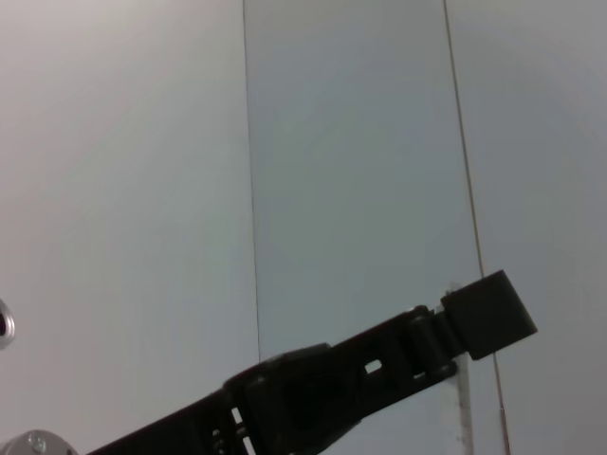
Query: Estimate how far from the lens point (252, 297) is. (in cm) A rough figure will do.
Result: Point (252, 297) sits about 84cm away.
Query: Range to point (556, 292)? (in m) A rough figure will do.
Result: Approximately 0.47m.
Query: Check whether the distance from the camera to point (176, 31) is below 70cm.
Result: No.
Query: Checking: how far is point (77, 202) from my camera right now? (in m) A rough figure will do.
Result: That's 0.72m.
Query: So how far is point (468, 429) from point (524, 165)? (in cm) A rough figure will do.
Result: About 24cm.
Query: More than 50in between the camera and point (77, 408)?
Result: No.
